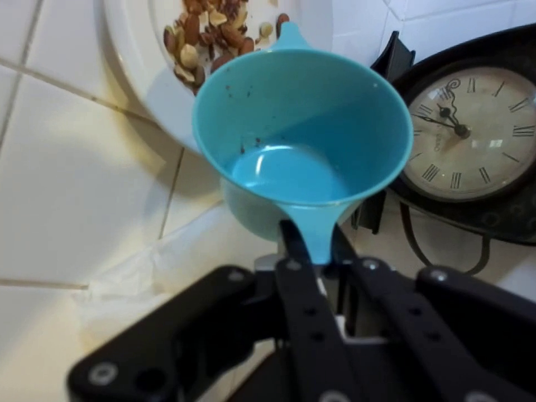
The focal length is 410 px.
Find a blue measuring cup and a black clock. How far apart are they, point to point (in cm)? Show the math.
Blue measuring cup: pixel (297, 128), depth ≈ 21.7 cm
Black clock: pixel (475, 134), depth ≈ 36.1 cm
Gap across the image ≈ 18.0 cm
Depth gap = 36.1 - 21.7 = 14.4 cm
Distance = √(gap across the image² + depth gap²) = √(18.0² + 14.4²) = 23.1 cm
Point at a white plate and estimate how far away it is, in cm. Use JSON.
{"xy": [132, 62], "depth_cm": 24.0}
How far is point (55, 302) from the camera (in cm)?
24.6
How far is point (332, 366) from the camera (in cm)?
7.7
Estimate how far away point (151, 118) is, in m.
0.276
